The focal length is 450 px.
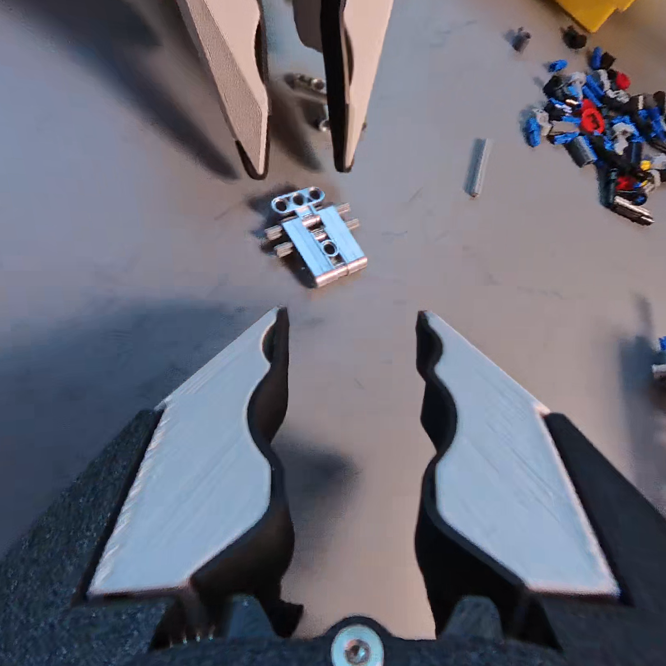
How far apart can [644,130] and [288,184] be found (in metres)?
0.233

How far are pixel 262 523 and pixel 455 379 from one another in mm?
54

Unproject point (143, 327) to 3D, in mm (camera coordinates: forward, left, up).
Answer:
(158, 64, 1)

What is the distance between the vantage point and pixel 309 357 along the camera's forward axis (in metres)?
0.170

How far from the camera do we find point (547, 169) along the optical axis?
0.248 meters

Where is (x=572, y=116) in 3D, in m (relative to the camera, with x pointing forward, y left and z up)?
(0.269, -0.142, 0.127)

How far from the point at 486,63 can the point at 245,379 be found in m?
0.258

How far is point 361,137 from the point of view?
21.9cm

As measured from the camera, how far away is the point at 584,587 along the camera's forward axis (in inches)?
2.30

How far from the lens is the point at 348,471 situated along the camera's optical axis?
156mm

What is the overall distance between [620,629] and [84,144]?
0.689 ft

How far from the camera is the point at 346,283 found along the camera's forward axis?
0.186 metres

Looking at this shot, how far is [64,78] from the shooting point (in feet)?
0.618

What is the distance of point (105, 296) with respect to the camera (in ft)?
0.522

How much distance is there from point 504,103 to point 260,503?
266 mm

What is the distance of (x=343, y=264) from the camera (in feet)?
0.594

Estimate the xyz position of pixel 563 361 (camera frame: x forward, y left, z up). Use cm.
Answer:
(20.0, -10.6, -1.3)
